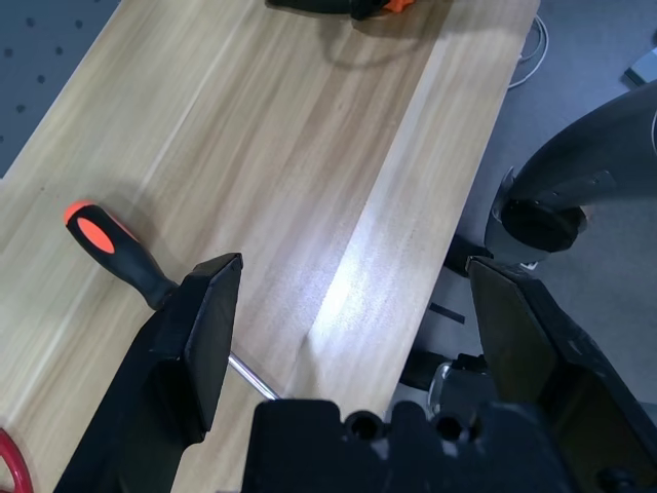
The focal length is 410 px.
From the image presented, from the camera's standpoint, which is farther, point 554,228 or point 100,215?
point 554,228

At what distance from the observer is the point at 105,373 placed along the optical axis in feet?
0.734

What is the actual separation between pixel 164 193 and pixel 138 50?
11.4cm

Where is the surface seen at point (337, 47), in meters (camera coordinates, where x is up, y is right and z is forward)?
(0.129, 0.007, 0.265)

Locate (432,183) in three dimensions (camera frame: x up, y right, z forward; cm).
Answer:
(3.5, 6.1, 23.2)

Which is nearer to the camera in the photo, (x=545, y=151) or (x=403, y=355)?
(x=403, y=355)

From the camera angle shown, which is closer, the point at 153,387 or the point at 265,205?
the point at 153,387

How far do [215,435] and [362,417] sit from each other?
0.177 metres

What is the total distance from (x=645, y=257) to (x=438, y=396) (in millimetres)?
603

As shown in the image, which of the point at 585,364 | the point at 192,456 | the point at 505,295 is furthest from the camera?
the point at 192,456

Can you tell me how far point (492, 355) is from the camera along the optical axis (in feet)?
0.334

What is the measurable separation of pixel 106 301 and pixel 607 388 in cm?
24.3

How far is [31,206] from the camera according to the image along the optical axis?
258 mm

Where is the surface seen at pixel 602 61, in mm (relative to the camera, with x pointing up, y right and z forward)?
(407, 613, 894)

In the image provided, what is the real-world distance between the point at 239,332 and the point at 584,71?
3.312 feet

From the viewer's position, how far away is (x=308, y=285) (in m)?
0.224

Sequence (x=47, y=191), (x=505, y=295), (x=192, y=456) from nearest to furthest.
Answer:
(x=505, y=295)
(x=192, y=456)
(x=47, y=191)

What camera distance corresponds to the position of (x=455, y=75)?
0.250 meters

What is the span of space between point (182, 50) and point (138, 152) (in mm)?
80

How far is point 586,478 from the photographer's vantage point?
0.071m

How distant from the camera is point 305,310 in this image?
22.1 cm

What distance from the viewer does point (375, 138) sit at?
24.4cm

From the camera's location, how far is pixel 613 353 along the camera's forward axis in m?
0.715
